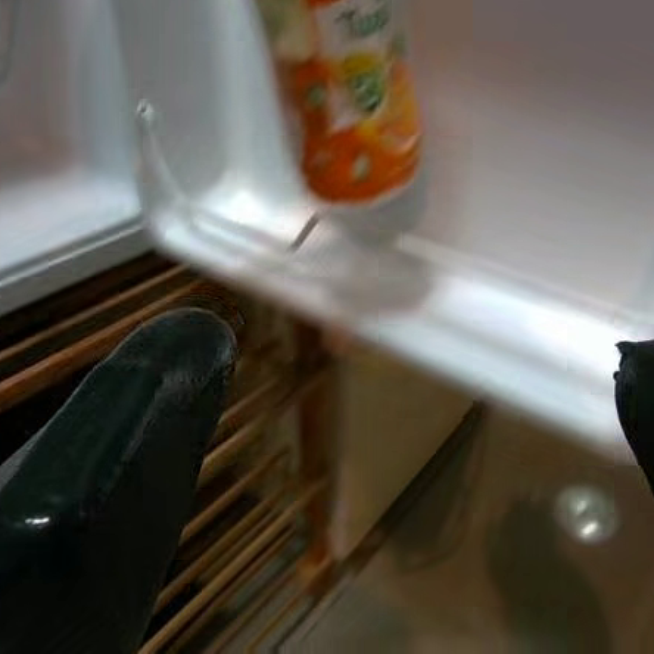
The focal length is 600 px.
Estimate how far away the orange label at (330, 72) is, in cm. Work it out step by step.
Physical size: about 5.0 cm
Edge pixels: (278, 81), (405, 61)
Size in the image = sqrt((405 - 278)^2 + (81 - 61)^2) = 129 px
Distance = focal length * physical size / size in the image = 600 * 5.0 / 129 = 23.3 cm
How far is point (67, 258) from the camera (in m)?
0.405
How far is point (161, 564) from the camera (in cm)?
7.5
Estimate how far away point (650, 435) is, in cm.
9.1
